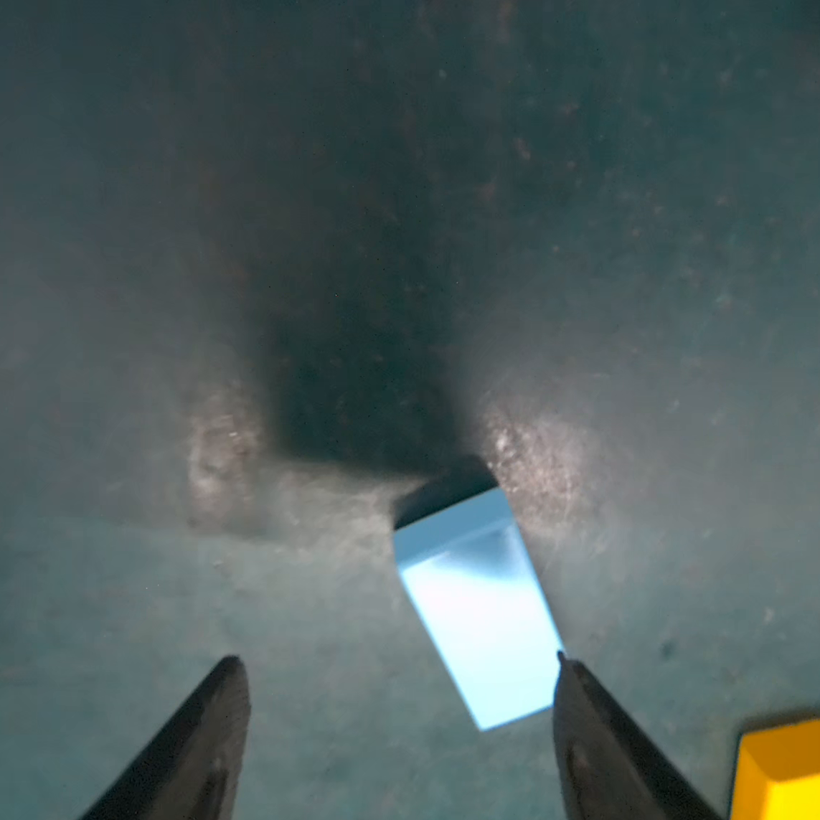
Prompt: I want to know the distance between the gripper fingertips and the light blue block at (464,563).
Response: 1.1in.

